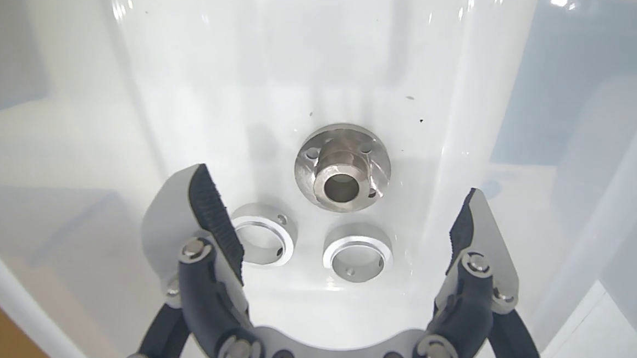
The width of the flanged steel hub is 5 centimetres.
